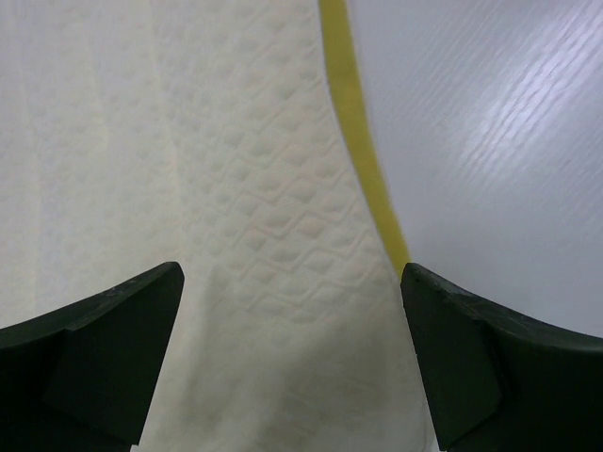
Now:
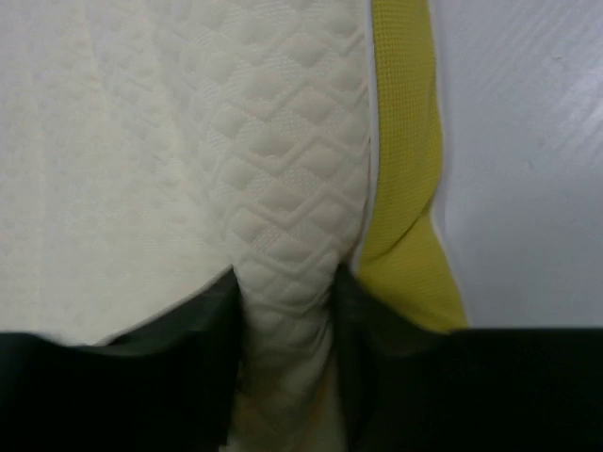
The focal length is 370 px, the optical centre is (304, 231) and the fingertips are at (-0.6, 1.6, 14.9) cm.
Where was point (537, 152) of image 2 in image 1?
[430, 179]
